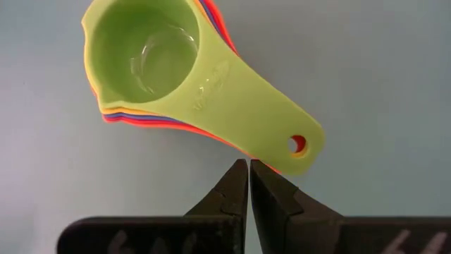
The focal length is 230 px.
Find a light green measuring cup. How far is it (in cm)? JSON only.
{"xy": [166, 70], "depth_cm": 14.8}
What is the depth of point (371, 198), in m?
0.145
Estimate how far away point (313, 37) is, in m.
0.158
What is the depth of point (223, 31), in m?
0.116
